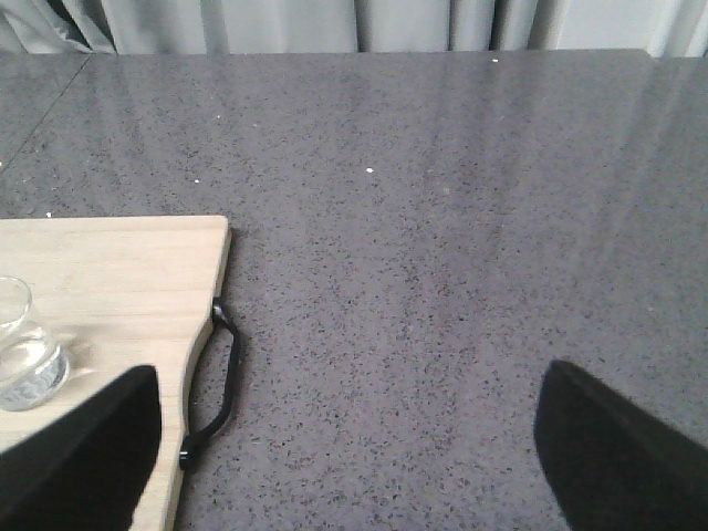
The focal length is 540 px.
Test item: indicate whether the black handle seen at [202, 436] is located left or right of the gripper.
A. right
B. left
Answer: B.
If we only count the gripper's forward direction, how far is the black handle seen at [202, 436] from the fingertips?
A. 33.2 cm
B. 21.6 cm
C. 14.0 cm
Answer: C.
